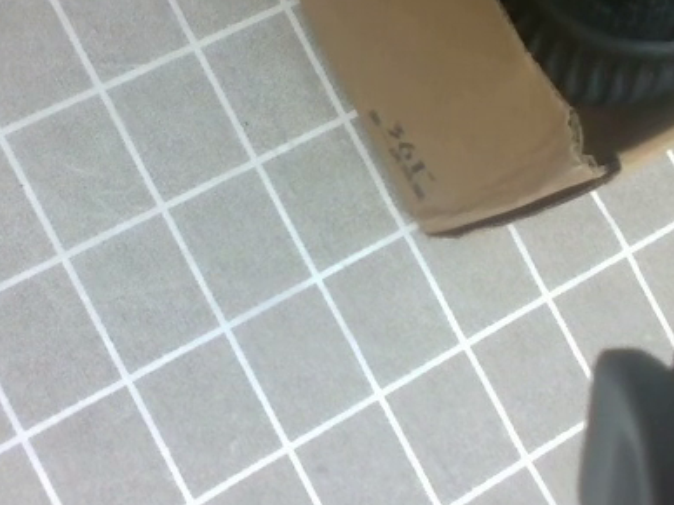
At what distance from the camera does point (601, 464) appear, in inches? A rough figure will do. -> 5
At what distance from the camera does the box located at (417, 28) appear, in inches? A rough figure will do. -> 13
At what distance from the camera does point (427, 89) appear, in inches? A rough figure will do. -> 13
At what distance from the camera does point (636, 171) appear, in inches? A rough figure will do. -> 17
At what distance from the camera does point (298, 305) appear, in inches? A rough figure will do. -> 15
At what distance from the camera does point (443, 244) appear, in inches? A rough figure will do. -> 16
